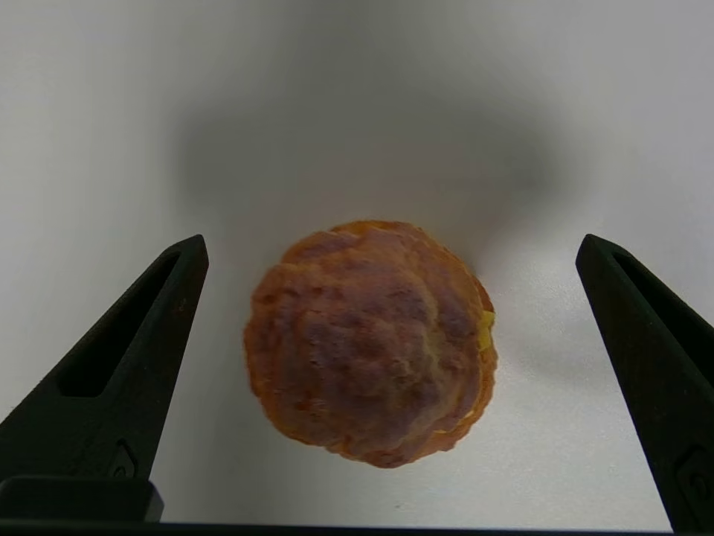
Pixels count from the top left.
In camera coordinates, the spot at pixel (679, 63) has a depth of 16 centimetres.
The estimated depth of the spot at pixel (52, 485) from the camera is 6 centimetres.
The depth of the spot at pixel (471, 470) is 19 centimetres.
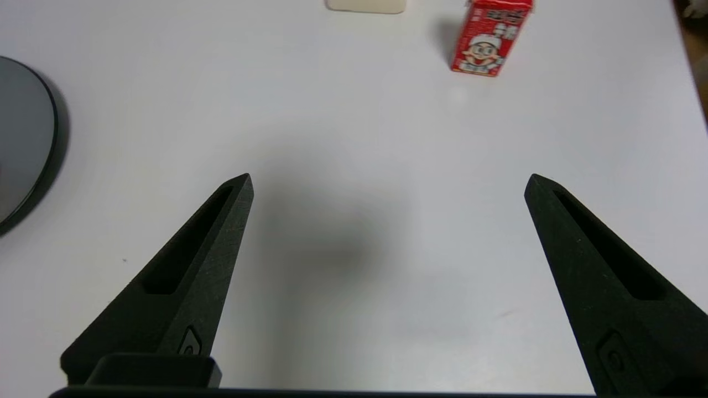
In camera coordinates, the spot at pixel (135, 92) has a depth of 39 centimetres.
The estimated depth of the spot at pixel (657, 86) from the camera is 38 centimetres.
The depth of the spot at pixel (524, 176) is 35 centimetres.
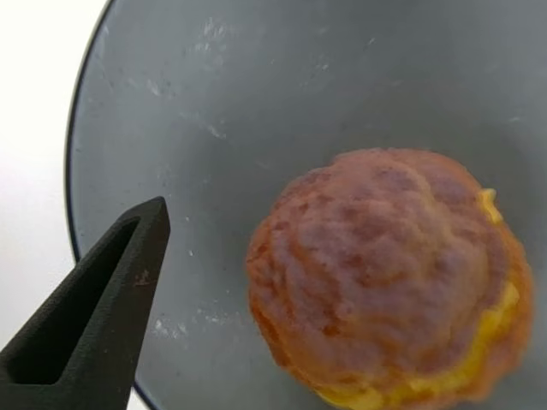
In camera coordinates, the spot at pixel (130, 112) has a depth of 21 centimetres.
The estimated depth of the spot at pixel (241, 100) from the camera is 21 centimetres.
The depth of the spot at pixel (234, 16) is 21 centimetres.
